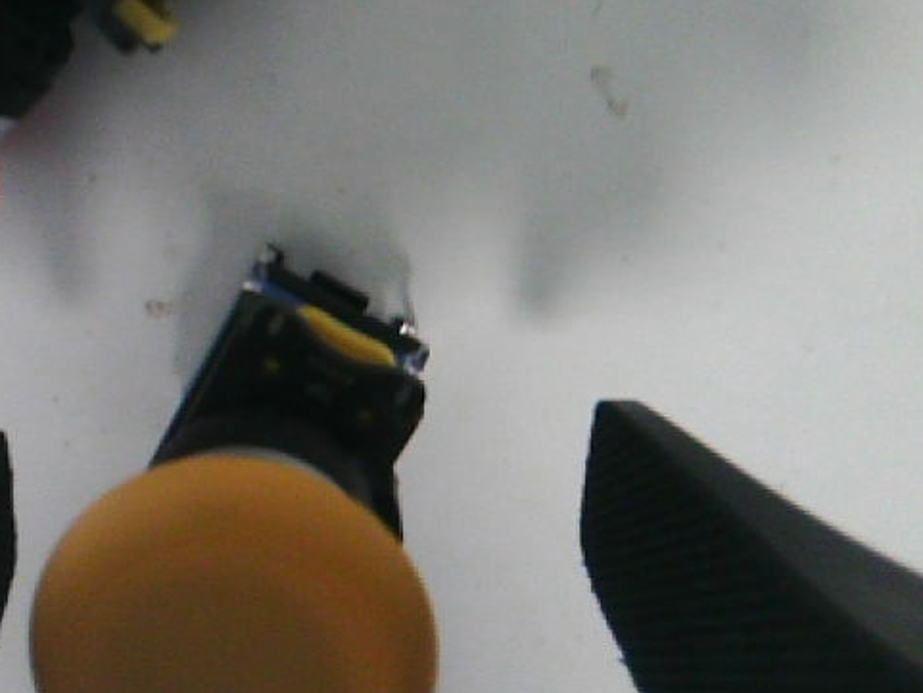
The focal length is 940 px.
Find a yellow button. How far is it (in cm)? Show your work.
Position in the image: (225, 594)
Opposite edges: (39, 592), (425, 592)
Size in the image = 425 - 39 = 386 px
Real size ≈ 3.6 cm
Distance from the camera = focal length * real size / size in the image = 940 * 3.6 / 386 = 8.8 cm
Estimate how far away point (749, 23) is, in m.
0.148
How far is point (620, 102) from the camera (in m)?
0.153
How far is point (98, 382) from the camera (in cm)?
17.1
